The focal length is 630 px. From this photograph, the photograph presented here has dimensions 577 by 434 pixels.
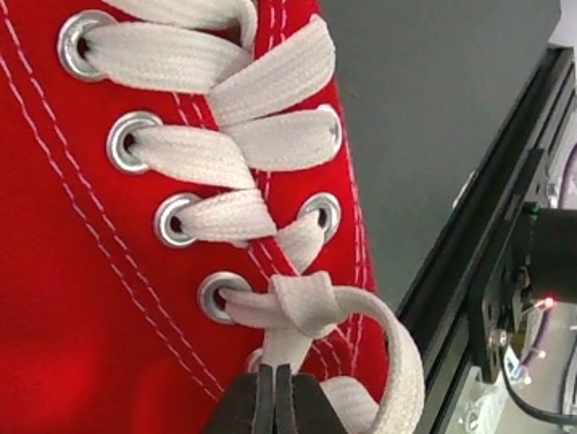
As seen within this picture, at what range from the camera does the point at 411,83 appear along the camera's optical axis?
10.92 inches

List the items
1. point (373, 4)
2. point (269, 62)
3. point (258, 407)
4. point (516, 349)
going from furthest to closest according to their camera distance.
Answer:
point (516, 349), point (373, 4), point (269, 62), point (258, 407)

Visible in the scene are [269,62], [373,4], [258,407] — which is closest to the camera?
[258,407]

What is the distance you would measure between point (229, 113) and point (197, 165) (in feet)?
0.03

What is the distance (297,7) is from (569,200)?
0.60 metres

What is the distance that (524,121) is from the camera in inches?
19.40

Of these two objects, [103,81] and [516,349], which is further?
[516,349]

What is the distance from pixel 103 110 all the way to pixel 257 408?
46 millimetres

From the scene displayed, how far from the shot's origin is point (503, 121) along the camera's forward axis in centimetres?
41.5

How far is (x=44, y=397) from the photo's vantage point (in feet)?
0.29

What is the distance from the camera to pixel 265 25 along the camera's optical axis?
10.0cm

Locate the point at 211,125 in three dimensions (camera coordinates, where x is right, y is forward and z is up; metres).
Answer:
(-0.012, 0.100, 0.015)

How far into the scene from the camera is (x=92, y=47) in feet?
0.28

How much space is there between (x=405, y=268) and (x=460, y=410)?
0.12 meters

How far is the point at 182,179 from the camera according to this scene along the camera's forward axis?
0.10 metres

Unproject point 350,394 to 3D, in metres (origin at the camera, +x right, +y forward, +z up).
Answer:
(0.011, 0.111, -0.030)

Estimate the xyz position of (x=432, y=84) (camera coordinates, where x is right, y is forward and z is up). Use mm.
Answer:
(68, 299, 63)

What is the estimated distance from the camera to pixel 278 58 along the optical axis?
0.329 ft

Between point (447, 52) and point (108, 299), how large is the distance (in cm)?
25.9

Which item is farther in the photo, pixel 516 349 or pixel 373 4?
pixel 516 349

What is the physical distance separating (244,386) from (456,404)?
0.29 meters

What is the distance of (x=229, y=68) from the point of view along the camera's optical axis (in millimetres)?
99

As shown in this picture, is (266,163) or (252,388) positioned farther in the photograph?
(266,163)
